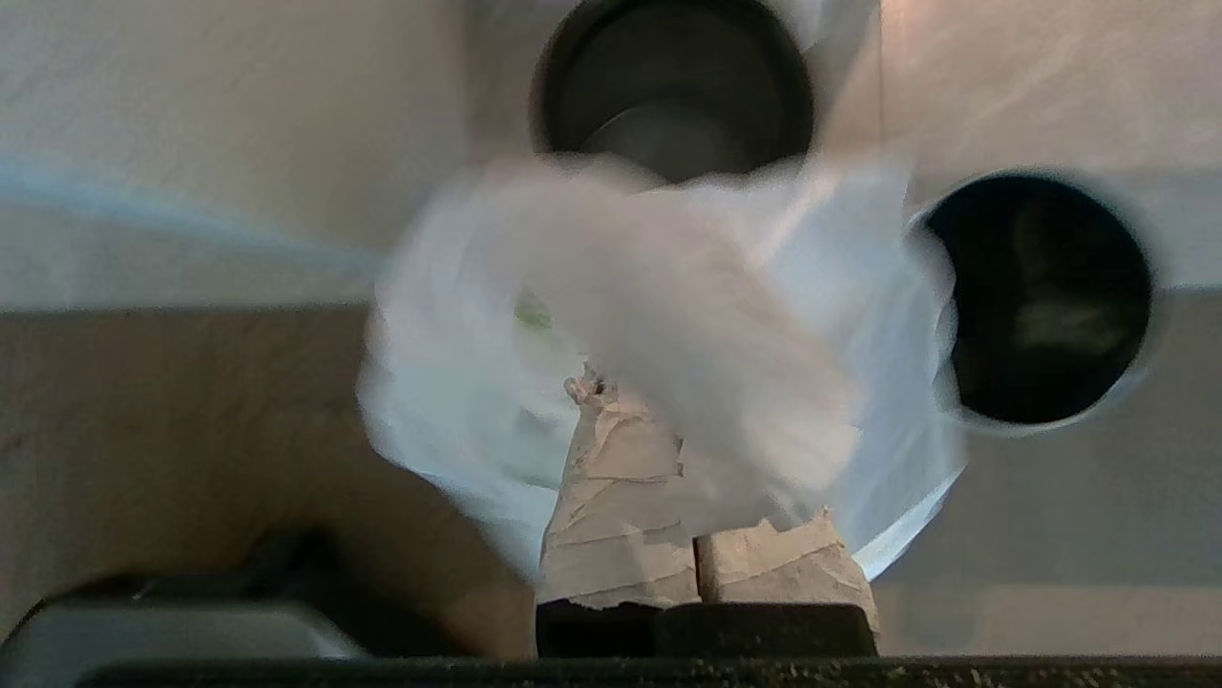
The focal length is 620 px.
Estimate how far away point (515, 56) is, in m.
0.78
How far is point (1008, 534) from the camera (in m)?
0.77
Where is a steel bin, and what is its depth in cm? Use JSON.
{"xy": [1044, 297], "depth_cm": 53.3}
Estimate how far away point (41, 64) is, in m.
0.78
